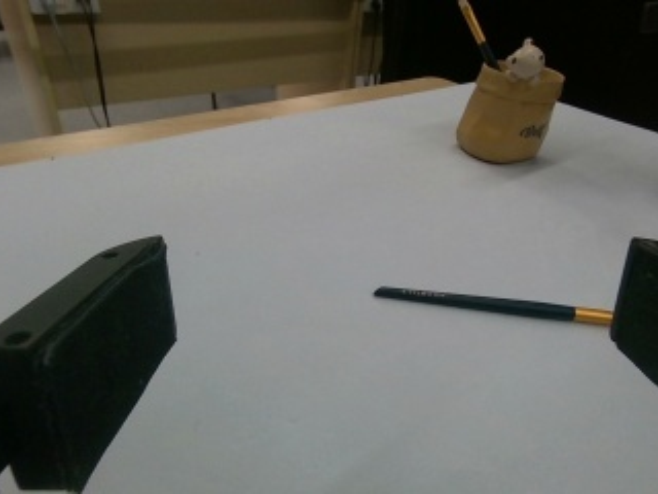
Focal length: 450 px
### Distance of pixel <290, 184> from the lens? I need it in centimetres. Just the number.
34.7

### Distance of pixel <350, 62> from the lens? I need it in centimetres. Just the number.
193.7

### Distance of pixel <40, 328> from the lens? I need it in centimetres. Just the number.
6.1

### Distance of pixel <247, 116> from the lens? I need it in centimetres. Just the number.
52.1

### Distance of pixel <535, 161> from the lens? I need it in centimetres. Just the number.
42.4

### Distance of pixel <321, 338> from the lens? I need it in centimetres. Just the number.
21.9

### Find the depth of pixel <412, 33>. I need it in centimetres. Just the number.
147.8

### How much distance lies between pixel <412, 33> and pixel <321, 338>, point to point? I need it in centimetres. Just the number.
149.6

